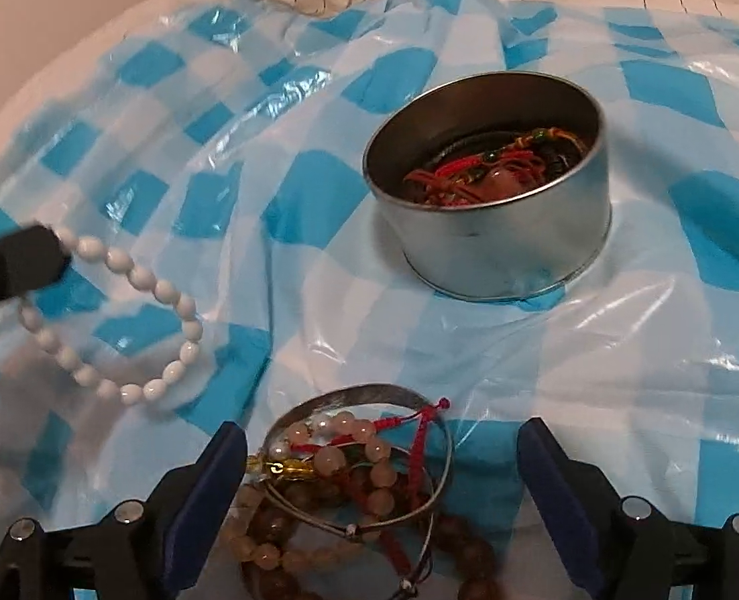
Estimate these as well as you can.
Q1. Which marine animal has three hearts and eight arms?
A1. An octopus

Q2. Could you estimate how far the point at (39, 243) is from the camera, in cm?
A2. 8.7 cm

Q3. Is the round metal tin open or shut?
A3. The tin is open, with no lid on top.

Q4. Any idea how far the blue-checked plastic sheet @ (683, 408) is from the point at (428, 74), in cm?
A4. 23.0 cm

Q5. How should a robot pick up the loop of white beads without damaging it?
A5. It should grip the beads gently and lift slowly so the string doesn't snap.

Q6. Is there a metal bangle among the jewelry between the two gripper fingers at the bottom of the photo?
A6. Yes, at least one metal bangle lies among the beaded bracelets there.

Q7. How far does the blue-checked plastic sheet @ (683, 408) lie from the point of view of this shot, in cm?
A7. 9.1 cm

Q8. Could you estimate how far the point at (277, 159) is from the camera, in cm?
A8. 21.7 cm

